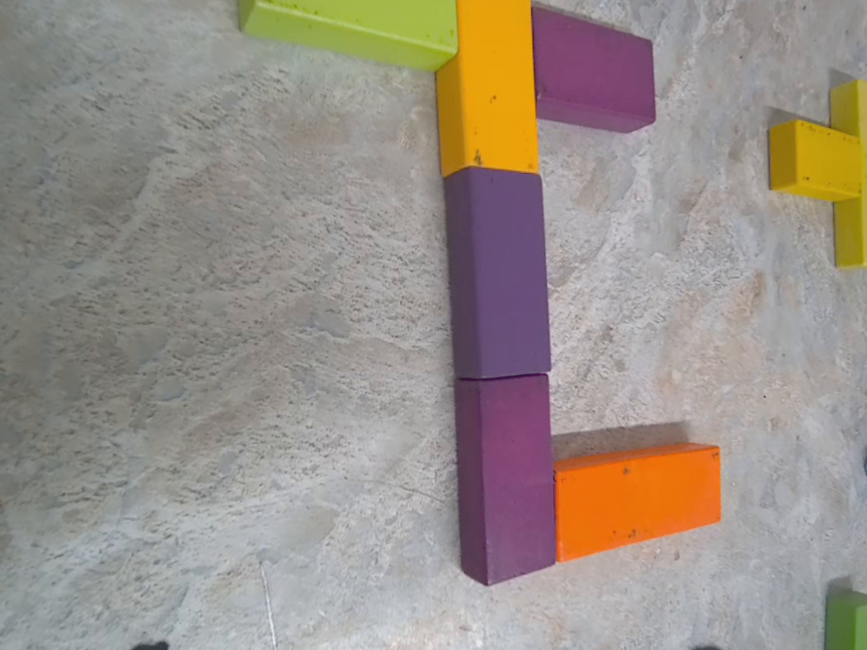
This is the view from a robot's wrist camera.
(1) Which one is more in the foreground, the purple crossbar block at (496, 217) or the orange foot block at (630, 496)?
Solution: purple crossbar block
(2) With the gripper opened to 2 inches, will the purple crossbar block at (496, 217) fit between the fingers?
Solution: Yes
